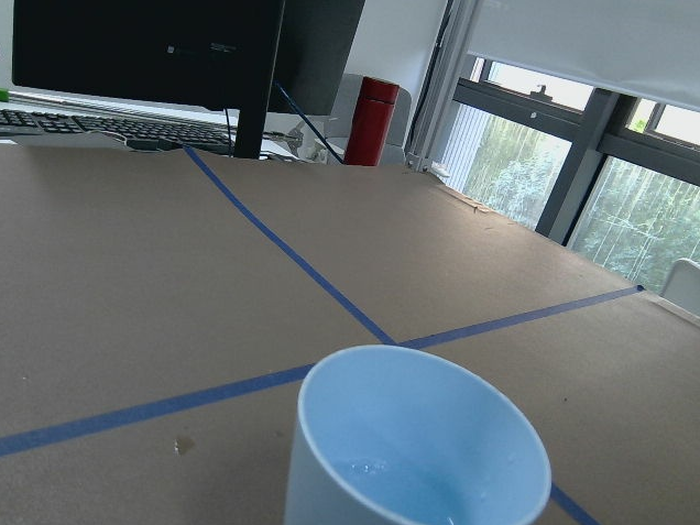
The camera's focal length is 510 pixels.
Judging by eye, the spot at pixel x=447, y=490 is 187 mm from the camera.
Straight-line distance, the spot at pixel x=58, y=360 to the spot at pixel x=420, y=450: 187 mm.
Between the spot at pixel x=495, y=230 and the spot at pixel x=402, y=310, the nearer to the camera turns out to be the spot at pixel x=402, y=310.
